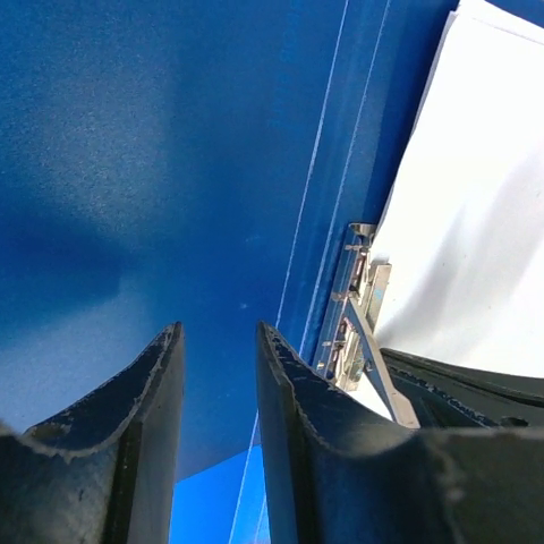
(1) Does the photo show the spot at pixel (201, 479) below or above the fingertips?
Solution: Below.
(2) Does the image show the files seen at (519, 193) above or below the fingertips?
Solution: Above.
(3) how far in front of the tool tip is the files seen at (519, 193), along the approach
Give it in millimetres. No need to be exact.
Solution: Roughly 118 millimetres.
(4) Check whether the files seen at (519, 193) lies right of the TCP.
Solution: Yes
